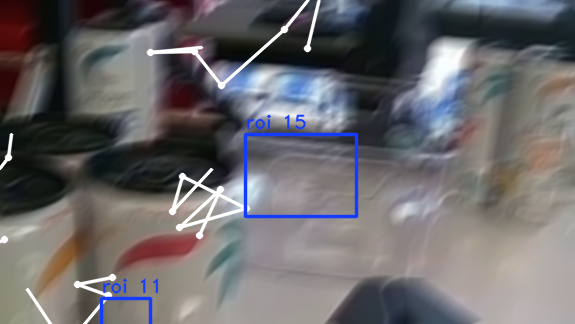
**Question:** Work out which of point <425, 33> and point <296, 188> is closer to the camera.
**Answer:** Should be point <296, 188>.

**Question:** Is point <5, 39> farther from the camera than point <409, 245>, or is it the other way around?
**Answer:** Looks like point <5, 39>.

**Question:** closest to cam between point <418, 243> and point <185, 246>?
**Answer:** point <185, 246>

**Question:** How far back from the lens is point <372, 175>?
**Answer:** About 0.458 meters.

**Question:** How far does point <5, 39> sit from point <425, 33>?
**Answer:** The distance is about 2.887 meters.

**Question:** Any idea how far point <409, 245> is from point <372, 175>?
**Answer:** Close to 0.064 meters.

